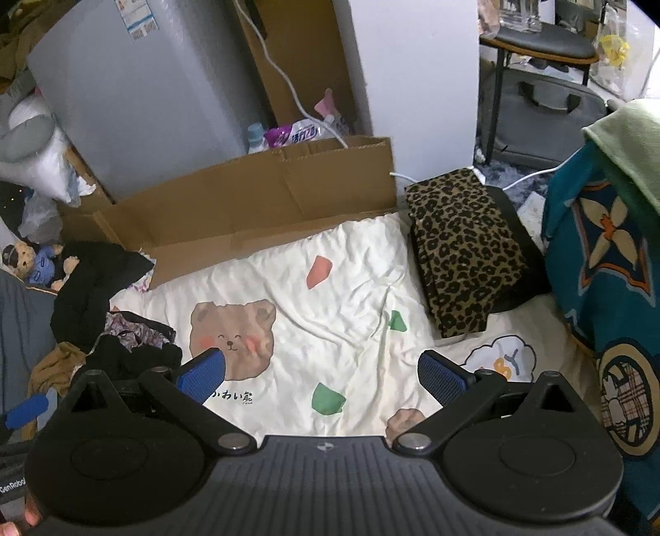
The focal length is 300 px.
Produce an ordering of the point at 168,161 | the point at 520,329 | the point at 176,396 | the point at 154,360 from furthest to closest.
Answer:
the point at 168,161, the point at 154,360, the point at 520,329, the point at 176,396

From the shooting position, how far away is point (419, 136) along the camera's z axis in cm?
58.9

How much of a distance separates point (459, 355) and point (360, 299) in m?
0.226

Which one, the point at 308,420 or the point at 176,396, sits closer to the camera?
the point at 176,396

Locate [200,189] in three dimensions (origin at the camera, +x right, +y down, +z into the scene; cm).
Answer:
(-32.1, -22.7, 71.5)

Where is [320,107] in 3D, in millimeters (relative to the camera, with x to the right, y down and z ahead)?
(-13, -419, 670)

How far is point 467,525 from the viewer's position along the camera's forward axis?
1.31 inches

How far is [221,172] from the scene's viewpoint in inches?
26.36

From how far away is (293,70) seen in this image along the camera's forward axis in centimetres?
74.3

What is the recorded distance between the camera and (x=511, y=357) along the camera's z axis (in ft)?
1.554

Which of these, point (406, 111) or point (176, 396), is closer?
point (176, 396)

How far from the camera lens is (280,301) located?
657 millimetres

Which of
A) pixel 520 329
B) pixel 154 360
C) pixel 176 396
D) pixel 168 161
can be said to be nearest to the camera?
pixel 176 396

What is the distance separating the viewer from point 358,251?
677mm

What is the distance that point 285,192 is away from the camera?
716mm

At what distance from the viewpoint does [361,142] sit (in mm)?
606

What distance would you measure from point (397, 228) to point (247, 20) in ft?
2.113

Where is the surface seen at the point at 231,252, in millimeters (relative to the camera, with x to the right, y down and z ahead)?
(-258, -69, 807)

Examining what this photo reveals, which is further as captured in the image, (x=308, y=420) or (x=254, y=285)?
(x=254, y=285)

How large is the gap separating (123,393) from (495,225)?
634 millimetres

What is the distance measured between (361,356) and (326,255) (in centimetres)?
25.0

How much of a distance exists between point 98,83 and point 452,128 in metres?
0.833

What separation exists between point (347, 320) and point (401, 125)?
419 millimetres
